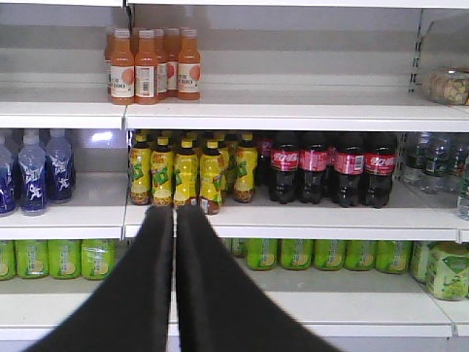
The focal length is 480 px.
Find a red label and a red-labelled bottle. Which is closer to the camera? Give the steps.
Red label: at (284, 160), depth ≈ 114.4 cm
Red-labelled bottle: at (375, 192), depth ≈ 138.1 cm
Comparison: 114.4 < 138.1
Closer to the camera: red label
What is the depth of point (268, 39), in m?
1.284
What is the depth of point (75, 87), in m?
1.297
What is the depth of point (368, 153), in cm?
113.1
